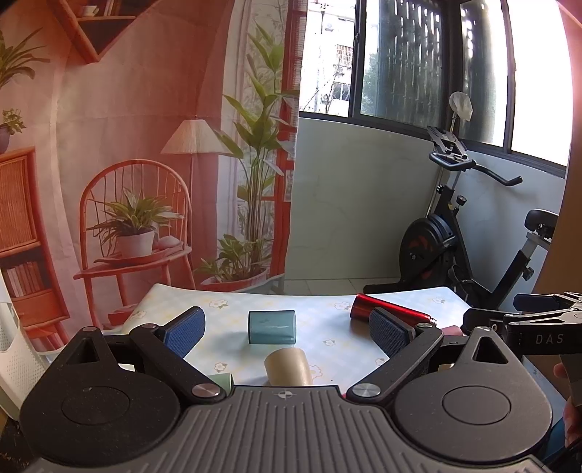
[request] Tell me if the spot at pixel [358, 88] is nearer to the camera than 0.7 m. (yes/no)
[reply] no
[request] At which pixel can you see a printed backdrop, and how far away, in m? (Use 'NOT_FOUND' if it's out of view.)
[reply] [146, 146], 0.818 m
